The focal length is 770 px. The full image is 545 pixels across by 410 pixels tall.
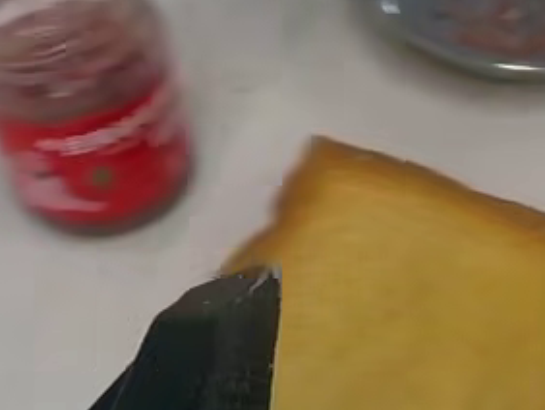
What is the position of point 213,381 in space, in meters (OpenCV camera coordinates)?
(-0.005, 0.016, 0.072)

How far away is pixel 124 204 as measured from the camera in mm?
241

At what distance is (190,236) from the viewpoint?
25.2 centimetres

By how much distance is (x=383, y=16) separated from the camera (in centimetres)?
29.5

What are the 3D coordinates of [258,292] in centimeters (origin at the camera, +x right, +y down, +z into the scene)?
(-0.2, 1.1, 9.6)

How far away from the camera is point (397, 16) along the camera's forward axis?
0.969ft

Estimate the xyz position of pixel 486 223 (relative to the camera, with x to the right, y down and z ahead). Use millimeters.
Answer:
(63, 5, 219)

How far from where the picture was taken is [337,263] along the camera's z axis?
0.215m

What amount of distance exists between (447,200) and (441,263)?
23 millimetres

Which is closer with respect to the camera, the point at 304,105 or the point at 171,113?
the point at 171,113

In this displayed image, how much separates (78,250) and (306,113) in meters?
0.094

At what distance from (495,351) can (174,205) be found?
0.118m

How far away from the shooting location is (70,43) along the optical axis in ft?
0.670

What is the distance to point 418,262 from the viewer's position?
21.3cm

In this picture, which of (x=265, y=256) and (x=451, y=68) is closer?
(x=265, y=256)

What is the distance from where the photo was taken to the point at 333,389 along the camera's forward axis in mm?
190

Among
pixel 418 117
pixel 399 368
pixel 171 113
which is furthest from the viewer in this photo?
pixel 418 117

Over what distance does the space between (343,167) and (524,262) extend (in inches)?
2.48

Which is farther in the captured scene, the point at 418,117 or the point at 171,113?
the point at 418,117

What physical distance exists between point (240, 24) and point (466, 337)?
7.09 inches

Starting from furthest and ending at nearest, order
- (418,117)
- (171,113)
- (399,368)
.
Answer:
(418,117)
(171,113)
(399,368)

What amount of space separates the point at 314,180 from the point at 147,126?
50 millimetres

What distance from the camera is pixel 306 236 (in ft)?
0.726
